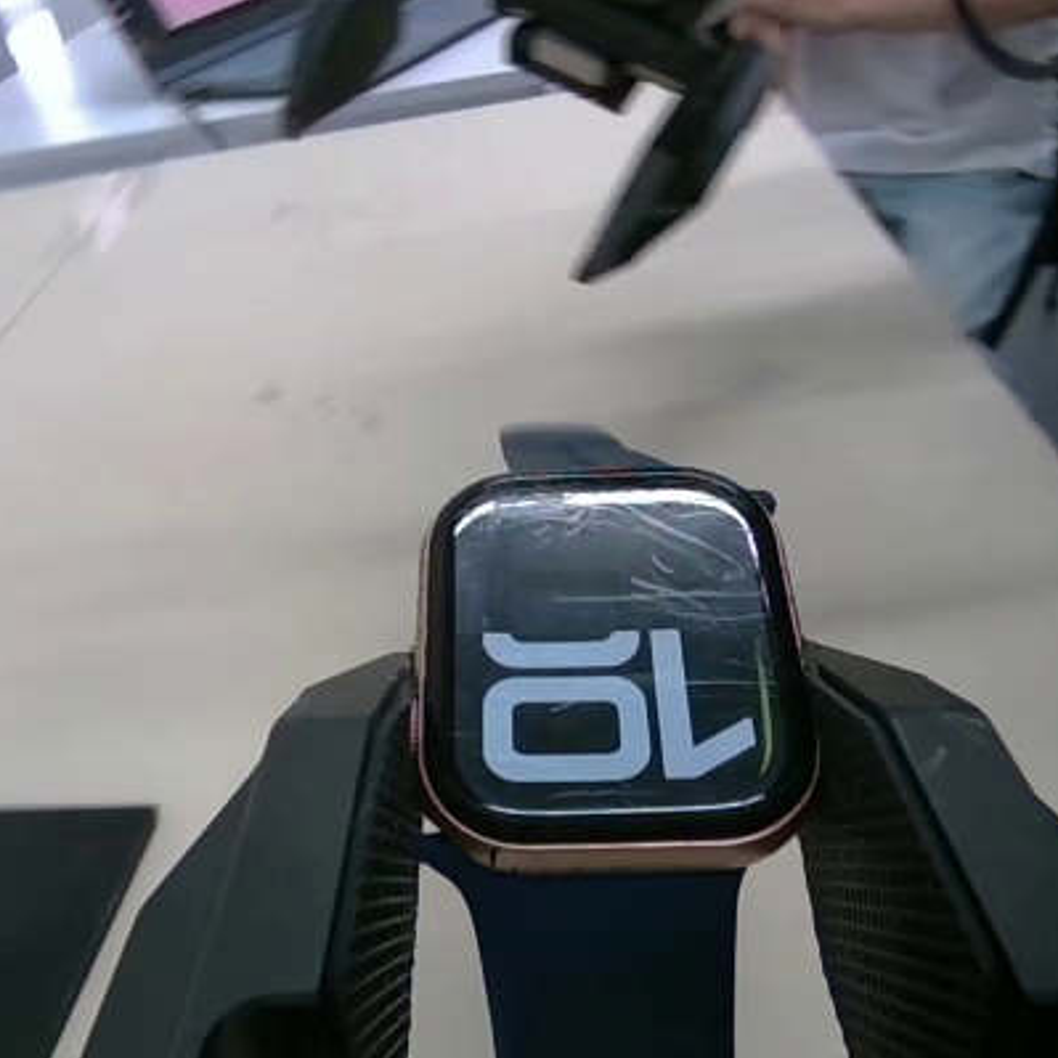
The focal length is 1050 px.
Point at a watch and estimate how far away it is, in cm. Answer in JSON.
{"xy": [616, 749], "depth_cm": 8.6}
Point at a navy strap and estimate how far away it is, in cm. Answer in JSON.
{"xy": [611, 969], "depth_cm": 8.3}
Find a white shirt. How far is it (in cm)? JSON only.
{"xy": [929, 125], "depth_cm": 101.1}
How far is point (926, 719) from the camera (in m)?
0.077
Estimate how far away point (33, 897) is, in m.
0.230
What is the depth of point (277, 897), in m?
0.063
